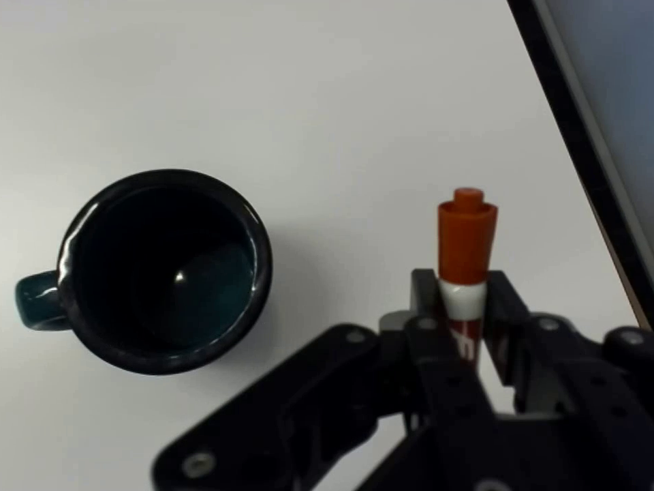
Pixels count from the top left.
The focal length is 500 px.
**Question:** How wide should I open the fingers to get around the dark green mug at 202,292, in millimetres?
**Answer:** About 102 mm

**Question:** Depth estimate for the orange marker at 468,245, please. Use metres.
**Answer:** About 0.148 m

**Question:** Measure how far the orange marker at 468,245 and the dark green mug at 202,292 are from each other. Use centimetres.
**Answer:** About 23.4 cm

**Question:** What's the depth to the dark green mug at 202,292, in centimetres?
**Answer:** About 33.4 cm

